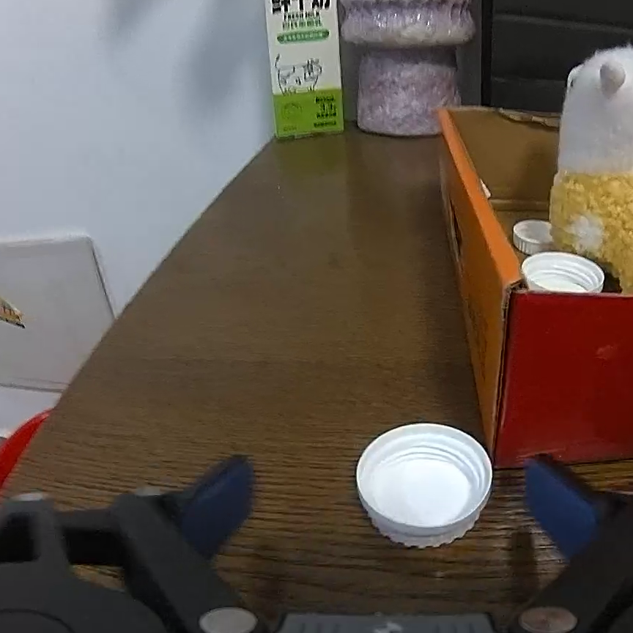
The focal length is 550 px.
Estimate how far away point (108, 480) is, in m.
0.182
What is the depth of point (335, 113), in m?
0.541
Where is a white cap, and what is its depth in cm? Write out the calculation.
Position in the image: (424, 477)
Edge pixels: (356, 485), (491, 485)
Size in pixels = 491 − 356 = 135 px
Physical size ≈ 4.1 cm
Distance from the camera = focal length × physical size ÷ size in pixels = 550 × 4.1 ÷ 135 = 16.7 cm
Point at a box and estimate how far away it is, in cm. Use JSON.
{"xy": [579, 378], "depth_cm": 15.3}
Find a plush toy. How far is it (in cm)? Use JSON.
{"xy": [612, 212], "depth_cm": 24.6}
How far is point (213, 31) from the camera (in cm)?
57.8
